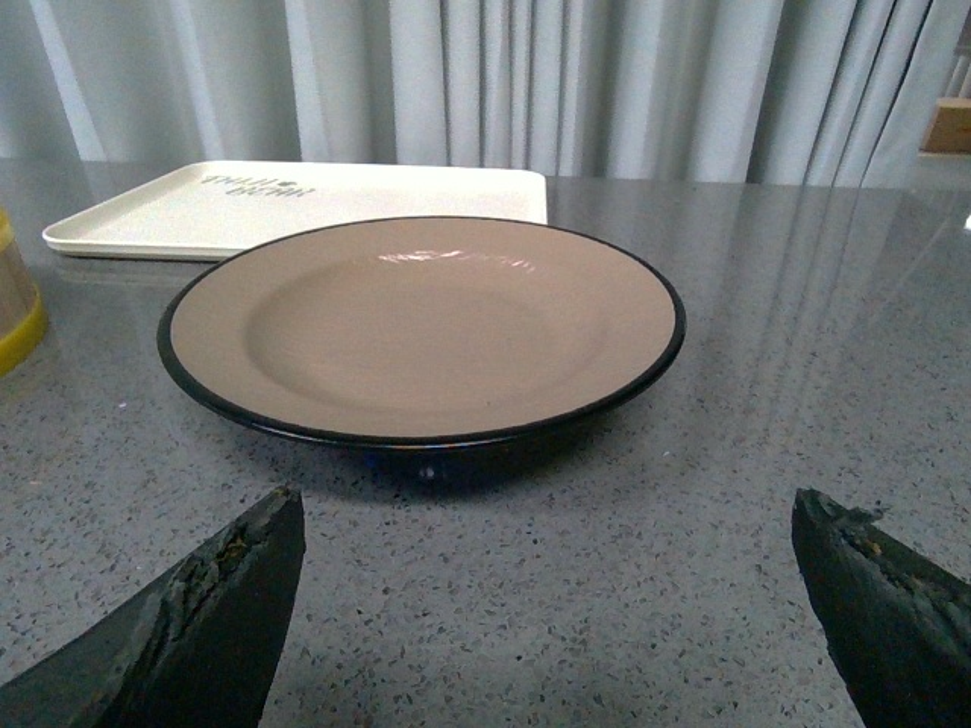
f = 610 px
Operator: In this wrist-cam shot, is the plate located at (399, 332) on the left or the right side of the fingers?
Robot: I'm going with left.
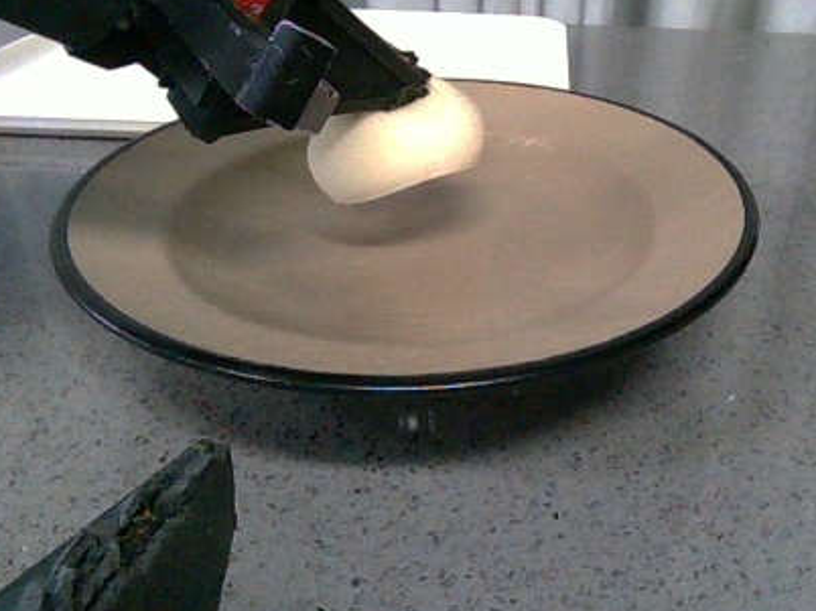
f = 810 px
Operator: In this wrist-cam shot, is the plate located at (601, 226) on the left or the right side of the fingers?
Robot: I'm going with right.
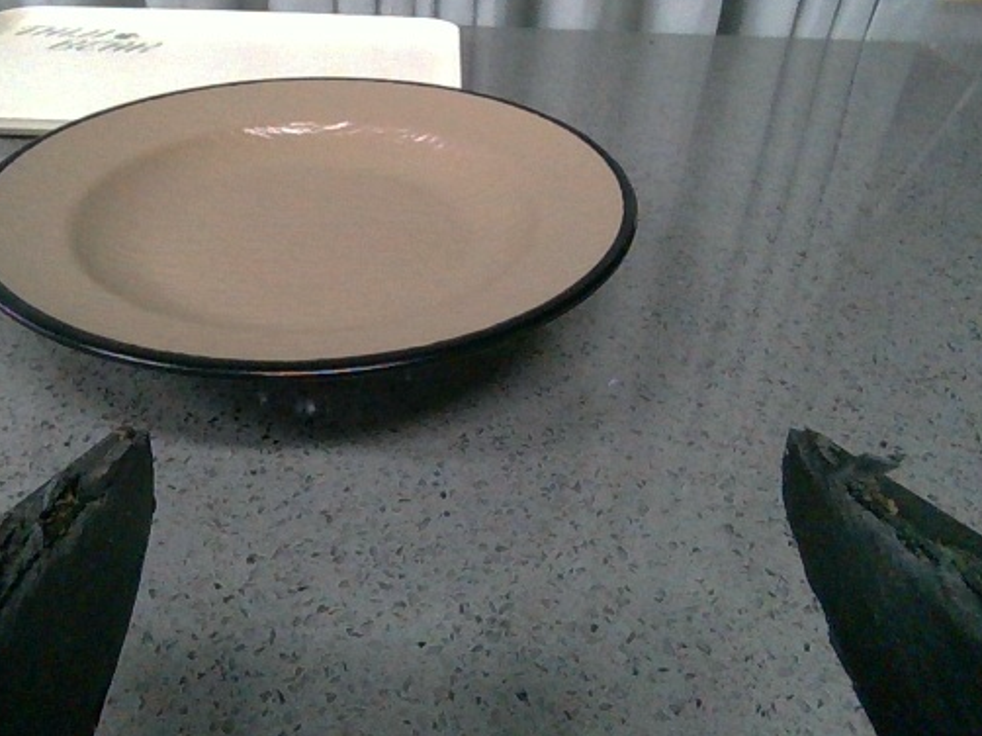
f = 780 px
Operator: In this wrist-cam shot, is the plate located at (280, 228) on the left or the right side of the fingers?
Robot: I'm going with left.
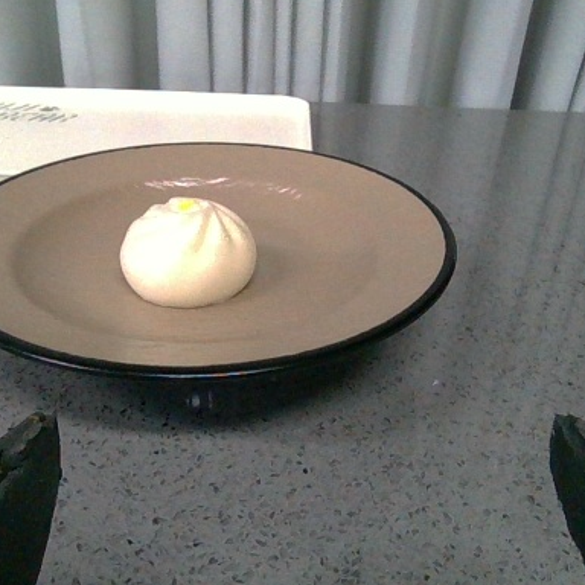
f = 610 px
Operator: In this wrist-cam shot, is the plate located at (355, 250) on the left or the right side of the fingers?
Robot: I'm going with right.
